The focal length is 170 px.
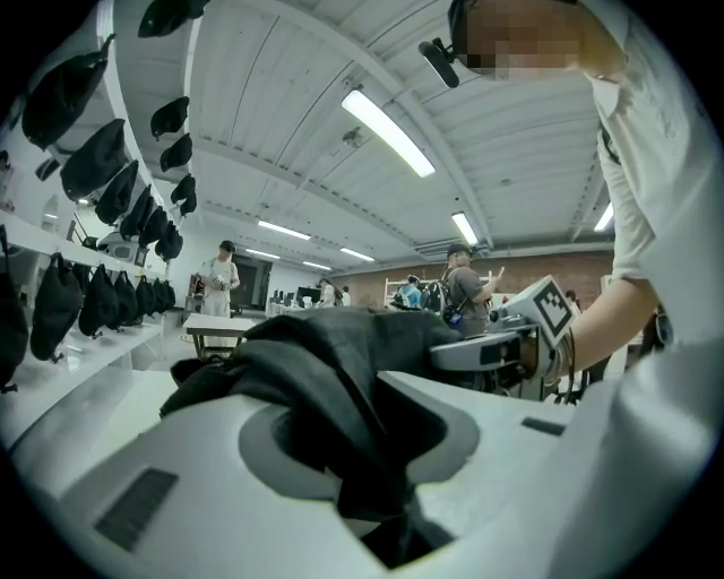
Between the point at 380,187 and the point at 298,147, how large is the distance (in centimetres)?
134.2

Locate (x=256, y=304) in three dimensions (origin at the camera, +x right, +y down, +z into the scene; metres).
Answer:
(-3.413, 0.523, 5.071)

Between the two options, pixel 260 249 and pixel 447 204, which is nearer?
pixel 447 204

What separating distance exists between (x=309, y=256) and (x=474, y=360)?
5560mm

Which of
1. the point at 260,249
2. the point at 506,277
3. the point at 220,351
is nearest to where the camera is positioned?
the point at 220,351

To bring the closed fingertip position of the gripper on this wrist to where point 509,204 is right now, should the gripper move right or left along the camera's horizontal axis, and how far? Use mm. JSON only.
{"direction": "right", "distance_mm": 2485}

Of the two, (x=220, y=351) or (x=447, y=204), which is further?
(x=447, y=204)

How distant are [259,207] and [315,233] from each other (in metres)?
1.567

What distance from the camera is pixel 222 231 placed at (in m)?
3.720

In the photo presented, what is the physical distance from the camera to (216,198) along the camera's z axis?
271.1 centimetres

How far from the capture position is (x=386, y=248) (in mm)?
4639

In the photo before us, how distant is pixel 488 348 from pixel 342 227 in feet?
13.532

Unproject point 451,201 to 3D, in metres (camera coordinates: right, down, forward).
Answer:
(1.554, -1.485, 2.518)

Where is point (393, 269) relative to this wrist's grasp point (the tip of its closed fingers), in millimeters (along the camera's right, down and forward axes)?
(904, -592, 4597)

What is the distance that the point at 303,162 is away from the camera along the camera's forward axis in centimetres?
201.5

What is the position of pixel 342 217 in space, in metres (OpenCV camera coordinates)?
(-0.391, -1.522, 3.468)

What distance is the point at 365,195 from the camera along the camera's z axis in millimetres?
2709

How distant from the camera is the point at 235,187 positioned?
96.26 inches

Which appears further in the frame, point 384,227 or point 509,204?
point 384,227

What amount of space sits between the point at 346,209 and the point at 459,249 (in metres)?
2.188

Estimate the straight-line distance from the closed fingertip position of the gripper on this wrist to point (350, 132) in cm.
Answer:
188.3

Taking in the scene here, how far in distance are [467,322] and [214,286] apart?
284.7cm

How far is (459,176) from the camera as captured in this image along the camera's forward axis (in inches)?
66.35

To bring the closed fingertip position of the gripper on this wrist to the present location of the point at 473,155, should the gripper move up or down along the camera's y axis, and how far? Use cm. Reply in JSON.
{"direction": "up", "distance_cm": 167.5}

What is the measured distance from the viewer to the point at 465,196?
211.8 centimetres

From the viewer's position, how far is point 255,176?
2.249 meters

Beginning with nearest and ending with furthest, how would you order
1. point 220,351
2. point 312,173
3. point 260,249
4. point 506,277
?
point 220,351 → point 312,173 → point 506,277 → point 260,249
